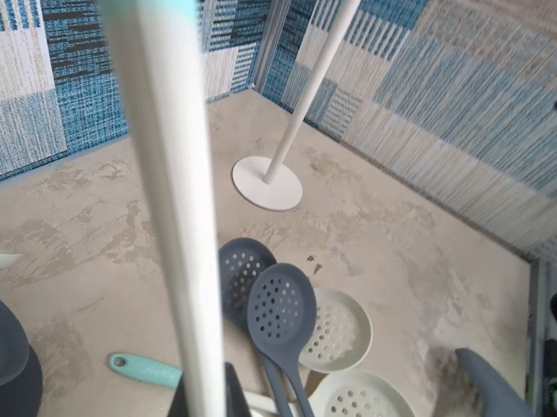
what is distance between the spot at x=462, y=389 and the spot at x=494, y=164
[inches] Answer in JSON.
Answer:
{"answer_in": 16.8}
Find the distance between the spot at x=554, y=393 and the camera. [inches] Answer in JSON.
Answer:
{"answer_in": 19.1}
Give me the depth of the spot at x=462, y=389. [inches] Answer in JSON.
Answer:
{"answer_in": 17.8}
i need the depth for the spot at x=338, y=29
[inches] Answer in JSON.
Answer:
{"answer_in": 16.2}
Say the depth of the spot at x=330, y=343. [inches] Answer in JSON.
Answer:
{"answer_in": 15.3}
